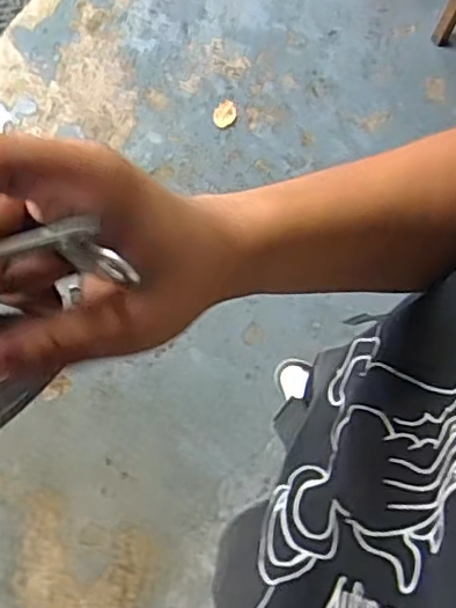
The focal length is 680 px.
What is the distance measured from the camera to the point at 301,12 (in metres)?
1.75

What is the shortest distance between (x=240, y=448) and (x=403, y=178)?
4.057 ft

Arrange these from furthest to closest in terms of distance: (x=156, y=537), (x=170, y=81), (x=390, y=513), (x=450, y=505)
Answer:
1. (x=170, y=81)
2. (x=156, y=537)
3. (x=390, y=513)
4. (x=450, y=505)

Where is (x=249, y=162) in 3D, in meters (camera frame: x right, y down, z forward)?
(0.054, -0.357, 1.671)

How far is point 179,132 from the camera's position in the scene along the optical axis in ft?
5.53

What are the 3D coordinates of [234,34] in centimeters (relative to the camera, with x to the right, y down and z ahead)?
(1.6, -72.2, 172.6)

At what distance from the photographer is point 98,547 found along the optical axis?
154.6 centimetres

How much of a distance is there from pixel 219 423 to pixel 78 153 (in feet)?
4.42

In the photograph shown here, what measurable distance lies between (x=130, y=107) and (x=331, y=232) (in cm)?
147.7

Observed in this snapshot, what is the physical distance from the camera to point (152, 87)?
1.72 meters

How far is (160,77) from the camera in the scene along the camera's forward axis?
1716 mm

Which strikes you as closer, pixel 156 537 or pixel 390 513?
pixel 390 513

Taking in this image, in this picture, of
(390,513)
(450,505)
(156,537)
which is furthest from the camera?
(156,537)

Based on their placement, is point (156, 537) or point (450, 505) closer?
point (450, 505)

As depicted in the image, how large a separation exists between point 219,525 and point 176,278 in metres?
1.34

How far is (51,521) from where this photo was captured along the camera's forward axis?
5.080ft

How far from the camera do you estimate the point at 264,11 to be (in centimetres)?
174.3

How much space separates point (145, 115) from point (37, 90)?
1.014 ft

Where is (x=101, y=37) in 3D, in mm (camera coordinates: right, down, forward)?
(-348, -725, 1762)

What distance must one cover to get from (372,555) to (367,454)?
0.06 m

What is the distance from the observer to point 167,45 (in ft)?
5.67

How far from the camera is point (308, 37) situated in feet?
5.69
